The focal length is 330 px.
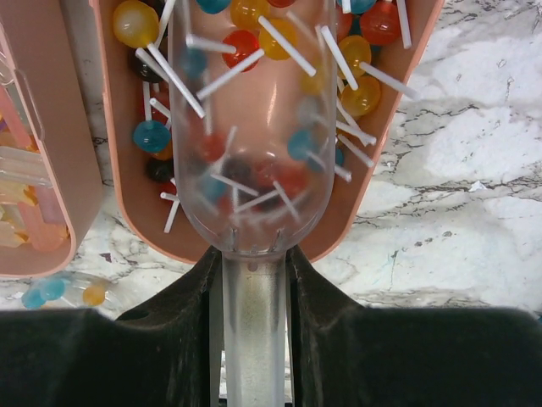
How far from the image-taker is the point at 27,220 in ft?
0.543

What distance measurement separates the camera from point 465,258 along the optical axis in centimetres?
22.9

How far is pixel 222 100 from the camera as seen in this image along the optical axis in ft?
0.383

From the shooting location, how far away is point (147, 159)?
0.158m

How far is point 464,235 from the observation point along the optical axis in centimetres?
21.5

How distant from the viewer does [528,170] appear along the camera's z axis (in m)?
0.185

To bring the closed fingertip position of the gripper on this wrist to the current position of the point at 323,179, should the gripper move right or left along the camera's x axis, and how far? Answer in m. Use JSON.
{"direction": "right", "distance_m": 0.025}

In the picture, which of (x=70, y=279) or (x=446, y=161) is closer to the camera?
(x=446, y=161)

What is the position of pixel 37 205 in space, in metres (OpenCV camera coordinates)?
(-0.114, 0.000, 0.159)

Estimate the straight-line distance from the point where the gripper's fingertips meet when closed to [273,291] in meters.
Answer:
0.026

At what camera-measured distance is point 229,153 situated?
122 millimetres

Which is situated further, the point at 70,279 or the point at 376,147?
the point at 70,279

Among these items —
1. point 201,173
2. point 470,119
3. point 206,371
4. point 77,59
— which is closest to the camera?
point 206,371

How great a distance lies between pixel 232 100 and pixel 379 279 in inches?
7.06

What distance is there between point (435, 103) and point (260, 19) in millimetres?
98

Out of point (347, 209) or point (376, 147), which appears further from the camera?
point (347, 209)

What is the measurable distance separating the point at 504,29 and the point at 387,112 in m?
0.075

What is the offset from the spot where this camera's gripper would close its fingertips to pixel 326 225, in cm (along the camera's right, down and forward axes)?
(3.2, -1.0, 1.4)

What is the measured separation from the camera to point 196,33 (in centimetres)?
11.0

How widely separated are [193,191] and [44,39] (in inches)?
2.97

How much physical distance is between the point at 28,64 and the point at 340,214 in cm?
13.2

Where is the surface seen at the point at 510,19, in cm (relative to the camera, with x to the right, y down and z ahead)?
(9.9, -7.8, 13.8)

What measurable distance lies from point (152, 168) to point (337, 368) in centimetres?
13.7

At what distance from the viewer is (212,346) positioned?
9.0 cm

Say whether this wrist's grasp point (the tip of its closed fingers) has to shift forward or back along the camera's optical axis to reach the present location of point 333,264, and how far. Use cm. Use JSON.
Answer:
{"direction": "forward", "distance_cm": 8.1}

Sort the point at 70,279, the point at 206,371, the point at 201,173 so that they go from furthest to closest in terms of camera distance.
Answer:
the point at 70,279
the point at 201,173
the point at 206,371

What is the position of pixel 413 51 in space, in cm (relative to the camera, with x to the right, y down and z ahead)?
(4.5, -4.9, 10.5)
